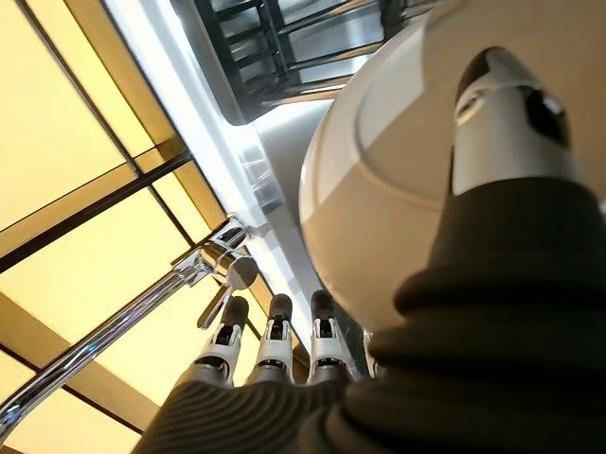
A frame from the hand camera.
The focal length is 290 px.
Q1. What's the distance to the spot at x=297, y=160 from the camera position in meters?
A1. ~0.400 m

